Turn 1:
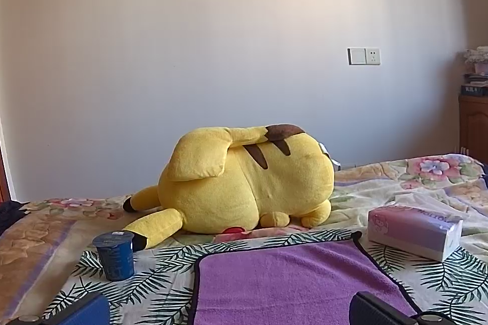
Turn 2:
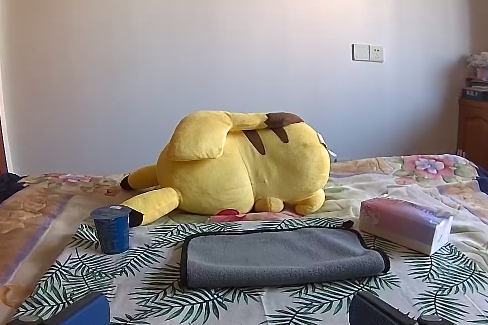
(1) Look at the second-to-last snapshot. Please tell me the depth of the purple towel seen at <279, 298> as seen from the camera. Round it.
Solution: 48 centimetres
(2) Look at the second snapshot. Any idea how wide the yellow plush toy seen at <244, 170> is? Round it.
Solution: 21 centimetres
